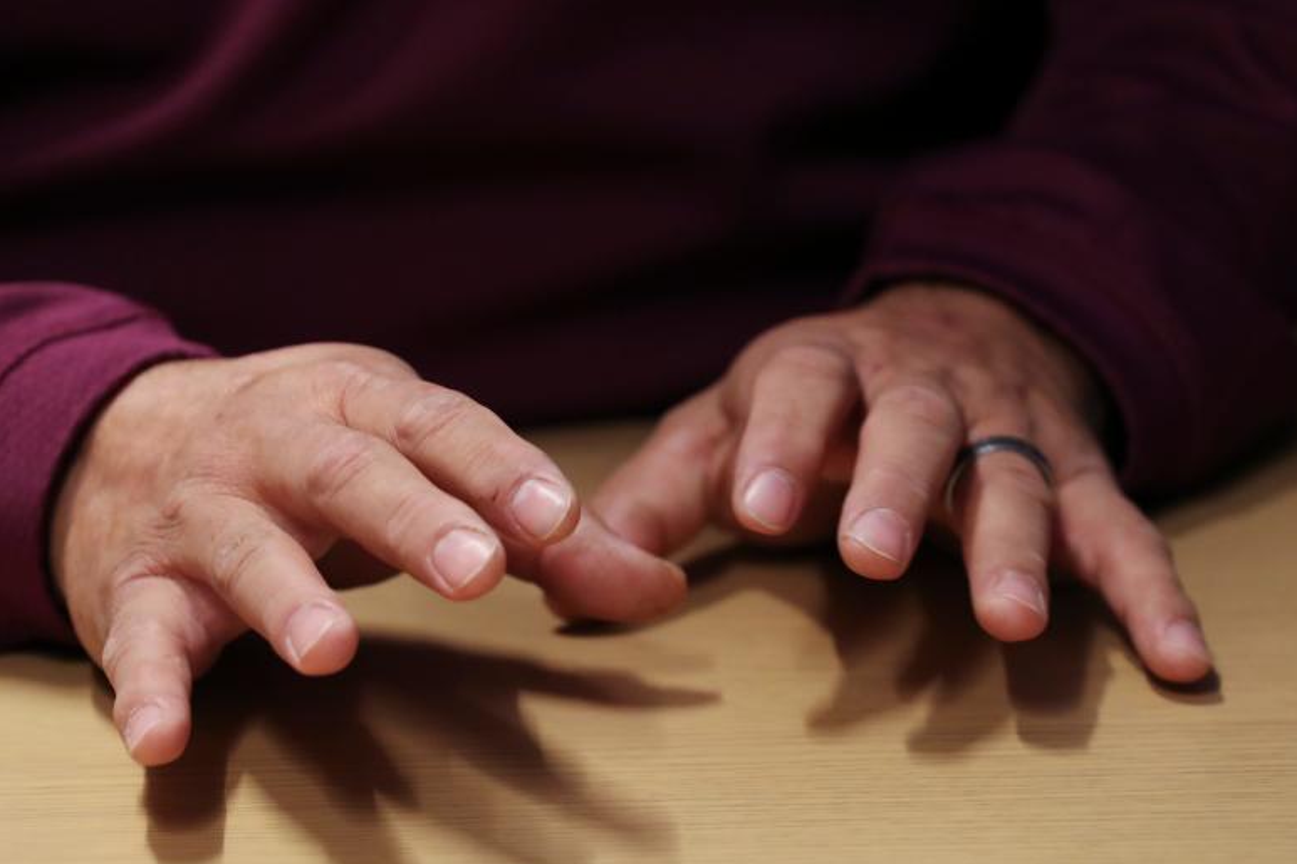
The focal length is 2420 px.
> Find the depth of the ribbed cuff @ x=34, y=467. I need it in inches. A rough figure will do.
19 in.
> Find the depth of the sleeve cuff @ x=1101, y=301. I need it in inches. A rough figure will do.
22 in.
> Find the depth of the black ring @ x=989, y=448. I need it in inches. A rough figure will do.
20 in.
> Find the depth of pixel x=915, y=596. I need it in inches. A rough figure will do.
20 in.
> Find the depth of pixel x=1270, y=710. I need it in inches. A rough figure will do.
18 in.
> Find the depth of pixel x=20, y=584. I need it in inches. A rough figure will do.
19 in.
